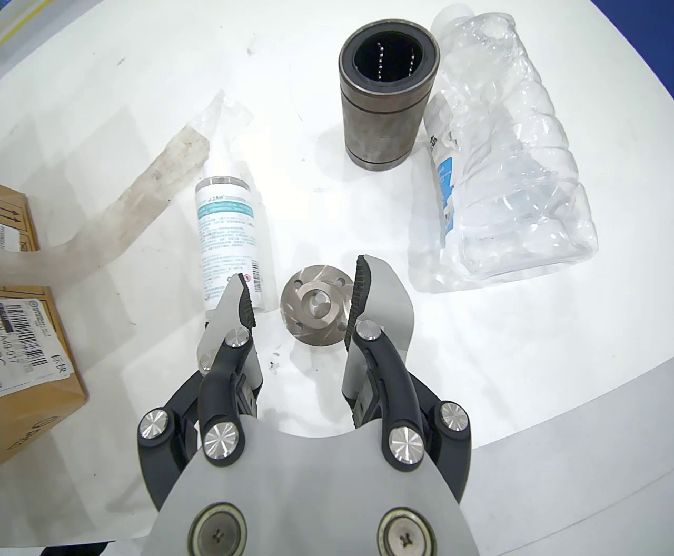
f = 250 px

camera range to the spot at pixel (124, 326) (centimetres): 22.0
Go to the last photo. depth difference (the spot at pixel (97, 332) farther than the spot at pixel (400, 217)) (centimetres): 4.8
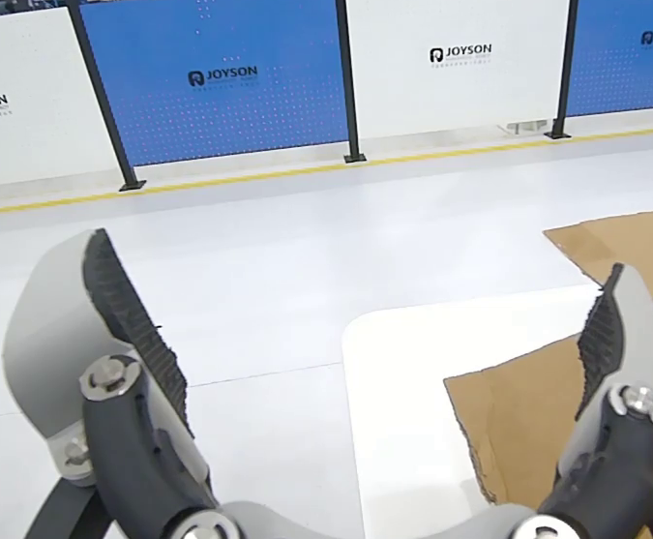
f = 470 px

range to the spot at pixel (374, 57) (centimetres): 263.0
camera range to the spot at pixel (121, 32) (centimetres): 250.1
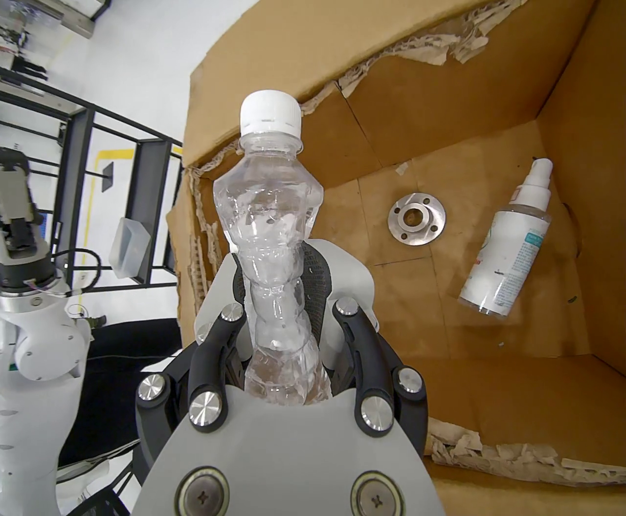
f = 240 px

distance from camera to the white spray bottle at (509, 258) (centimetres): 17.2
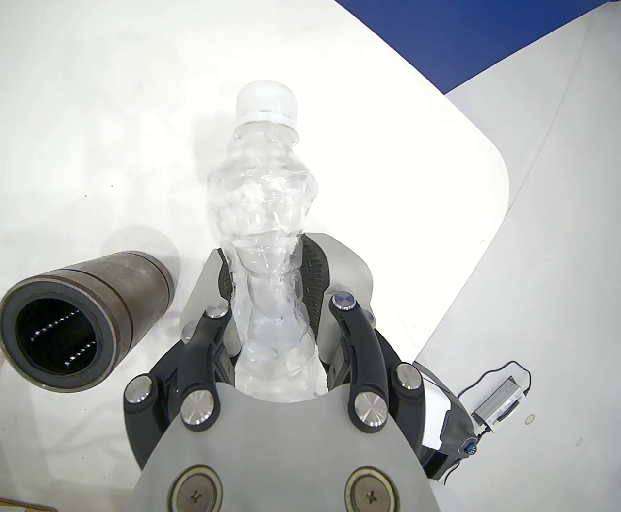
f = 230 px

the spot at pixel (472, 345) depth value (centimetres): 97.6
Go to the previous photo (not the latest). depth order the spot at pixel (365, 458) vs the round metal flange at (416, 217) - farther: round metal flange at (416, 217)
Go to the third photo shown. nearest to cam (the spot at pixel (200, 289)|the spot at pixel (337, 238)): spot at pixel (200, 289)
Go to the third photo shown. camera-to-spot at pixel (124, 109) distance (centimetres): 214.7
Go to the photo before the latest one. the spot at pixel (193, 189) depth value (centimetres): 22.4
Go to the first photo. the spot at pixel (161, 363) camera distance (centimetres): 20.9
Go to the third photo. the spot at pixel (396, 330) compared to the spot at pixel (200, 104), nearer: spot at pixel (200, 104)
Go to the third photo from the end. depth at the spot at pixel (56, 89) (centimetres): 262.8
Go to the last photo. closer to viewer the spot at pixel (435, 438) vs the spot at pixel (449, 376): spot at pixel (435, 438)
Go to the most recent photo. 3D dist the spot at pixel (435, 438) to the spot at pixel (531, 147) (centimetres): 120.1
